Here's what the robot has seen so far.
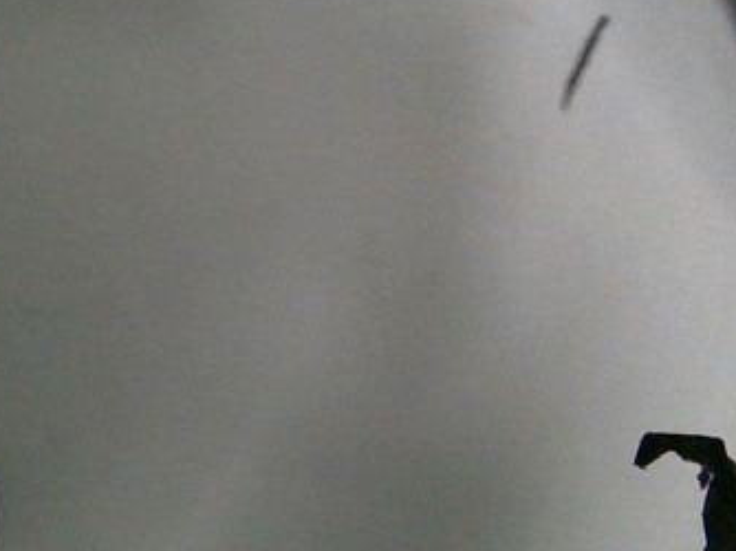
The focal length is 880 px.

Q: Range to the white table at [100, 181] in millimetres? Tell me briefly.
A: Around 105 mm.
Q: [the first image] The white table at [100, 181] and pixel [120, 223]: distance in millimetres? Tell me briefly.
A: I get 6 mm.
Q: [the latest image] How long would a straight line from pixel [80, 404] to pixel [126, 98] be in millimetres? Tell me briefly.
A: Around 39 mm, point to point.
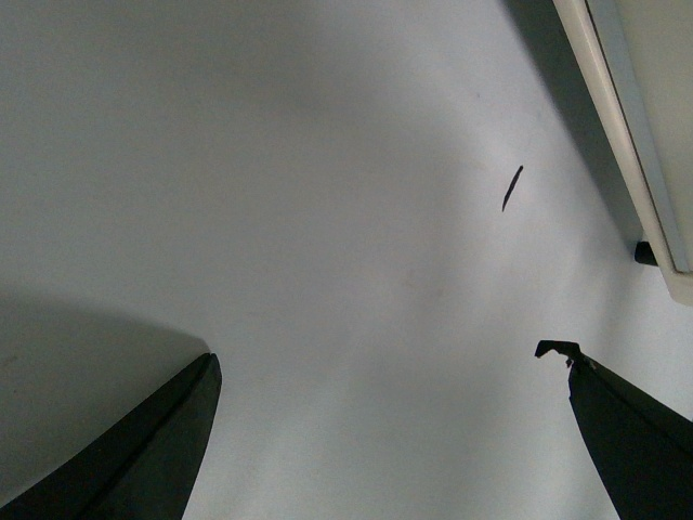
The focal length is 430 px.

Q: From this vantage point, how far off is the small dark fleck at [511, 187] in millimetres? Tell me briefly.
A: I'd estimate 180 mm.
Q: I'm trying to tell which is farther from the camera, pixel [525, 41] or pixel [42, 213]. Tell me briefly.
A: I'd go with pixel [525, 41].
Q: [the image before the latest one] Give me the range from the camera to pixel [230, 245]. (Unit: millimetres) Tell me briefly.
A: Depth: 122 mm.
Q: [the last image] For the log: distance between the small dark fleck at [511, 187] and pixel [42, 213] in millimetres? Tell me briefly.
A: Straight line: 163 mm.
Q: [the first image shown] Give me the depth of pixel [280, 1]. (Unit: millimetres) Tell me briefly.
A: It's about 122 mm away.
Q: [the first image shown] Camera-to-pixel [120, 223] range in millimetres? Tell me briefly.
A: About 107 mm.
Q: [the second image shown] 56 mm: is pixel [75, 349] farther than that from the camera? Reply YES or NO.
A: YES
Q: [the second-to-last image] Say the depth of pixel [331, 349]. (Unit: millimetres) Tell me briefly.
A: 141 mm from the camera.
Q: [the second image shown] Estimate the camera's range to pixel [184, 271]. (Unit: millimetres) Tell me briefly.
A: Its depth is about 96 mm.
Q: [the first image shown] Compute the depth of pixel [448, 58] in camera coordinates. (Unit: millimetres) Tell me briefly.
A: It's about 151 mm away.
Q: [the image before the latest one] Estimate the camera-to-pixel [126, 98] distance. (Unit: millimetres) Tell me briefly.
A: 105 mm, roughly.
